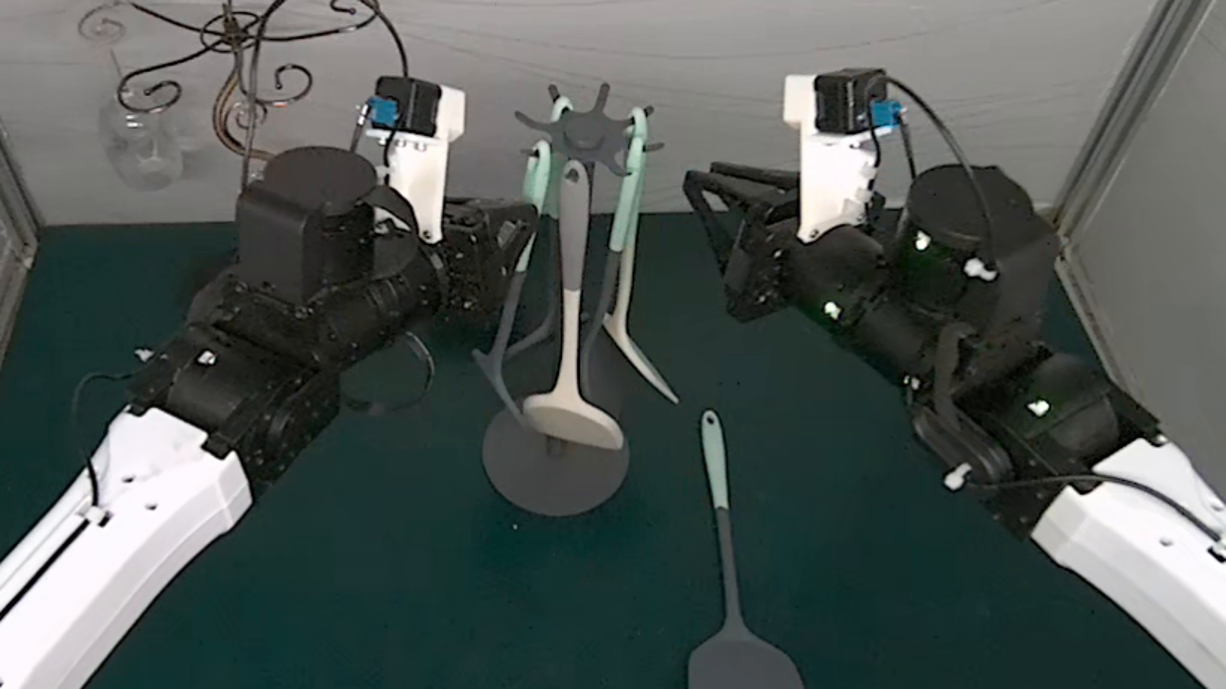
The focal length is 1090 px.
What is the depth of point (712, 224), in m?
0.669
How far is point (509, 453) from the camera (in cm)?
103.6
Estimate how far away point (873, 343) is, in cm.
57.9
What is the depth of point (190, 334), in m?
0.567
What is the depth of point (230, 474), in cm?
50.8
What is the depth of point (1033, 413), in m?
0.521
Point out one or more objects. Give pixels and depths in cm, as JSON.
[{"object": "grey spatula mint handle", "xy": [739, 679], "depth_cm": 88.6}]
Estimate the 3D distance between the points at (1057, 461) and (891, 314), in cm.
10.9
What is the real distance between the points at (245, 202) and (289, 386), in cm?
9.2
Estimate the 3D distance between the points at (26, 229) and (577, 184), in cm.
79.0
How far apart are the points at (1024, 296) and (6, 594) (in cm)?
47.1
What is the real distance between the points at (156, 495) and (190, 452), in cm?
2.5
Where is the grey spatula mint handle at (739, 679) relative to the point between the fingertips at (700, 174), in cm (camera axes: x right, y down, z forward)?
6.5, 38.3, 19.3
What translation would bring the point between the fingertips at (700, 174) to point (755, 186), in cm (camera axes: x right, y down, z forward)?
2.2, 1.5, -5.7
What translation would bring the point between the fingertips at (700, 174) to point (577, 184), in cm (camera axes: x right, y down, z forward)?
-7.6, 0.4, 2.4
